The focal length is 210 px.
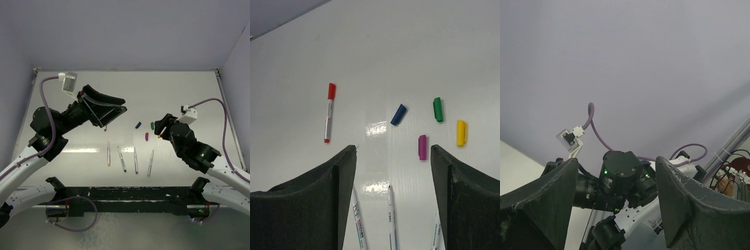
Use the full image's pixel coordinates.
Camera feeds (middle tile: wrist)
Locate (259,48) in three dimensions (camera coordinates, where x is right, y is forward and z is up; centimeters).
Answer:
(-39.9, 74.3, 26.5)

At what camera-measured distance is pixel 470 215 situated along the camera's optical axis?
68mm

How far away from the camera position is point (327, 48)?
553mm

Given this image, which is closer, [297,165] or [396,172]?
[396,172]

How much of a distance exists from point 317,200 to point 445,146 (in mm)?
282

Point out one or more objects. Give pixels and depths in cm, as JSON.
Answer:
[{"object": "red-capped pen", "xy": [329, 112], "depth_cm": 47.6}]

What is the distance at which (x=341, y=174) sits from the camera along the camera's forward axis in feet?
0.362

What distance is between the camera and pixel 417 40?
41.0cm

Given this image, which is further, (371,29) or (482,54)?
(371,29)

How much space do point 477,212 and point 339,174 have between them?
0.217 ft

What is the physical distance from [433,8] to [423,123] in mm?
248

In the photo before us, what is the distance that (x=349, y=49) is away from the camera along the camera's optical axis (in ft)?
1.666

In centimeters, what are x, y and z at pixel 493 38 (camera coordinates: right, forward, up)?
(20.2, 33.0, 14.8)

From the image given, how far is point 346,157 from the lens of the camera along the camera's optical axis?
122 mm

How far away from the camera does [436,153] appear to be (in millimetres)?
125

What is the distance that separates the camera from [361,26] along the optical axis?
1.666 feet

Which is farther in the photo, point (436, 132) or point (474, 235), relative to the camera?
point (436, 132)

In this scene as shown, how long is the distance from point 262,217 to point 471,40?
397 mm
